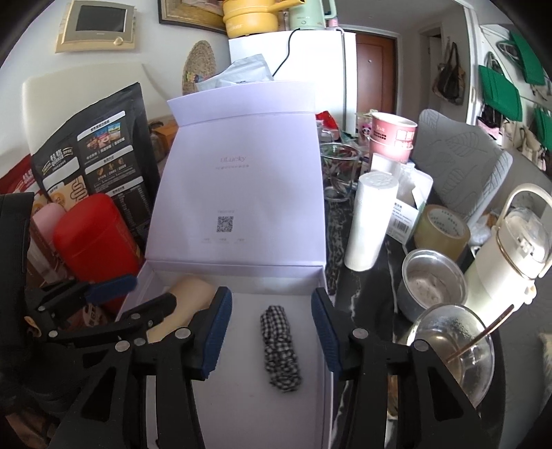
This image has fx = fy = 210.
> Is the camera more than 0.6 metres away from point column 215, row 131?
No
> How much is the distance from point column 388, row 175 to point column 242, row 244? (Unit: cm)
Looks like 18.6 centimetres.
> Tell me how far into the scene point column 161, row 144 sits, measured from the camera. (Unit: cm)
That's 40.6 centimetres.
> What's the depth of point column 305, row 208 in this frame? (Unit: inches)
Its depth is about 9.1 inches.
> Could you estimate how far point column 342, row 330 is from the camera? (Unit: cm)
Depth: 7.8 centimetres.
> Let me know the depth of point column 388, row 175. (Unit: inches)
Close to 8.4 inches.
